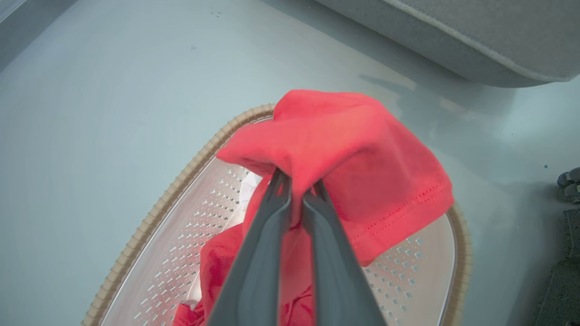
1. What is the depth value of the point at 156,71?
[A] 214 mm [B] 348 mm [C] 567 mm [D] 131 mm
B
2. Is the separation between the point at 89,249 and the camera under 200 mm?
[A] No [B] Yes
A
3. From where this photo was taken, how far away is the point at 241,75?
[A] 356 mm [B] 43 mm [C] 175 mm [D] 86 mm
A
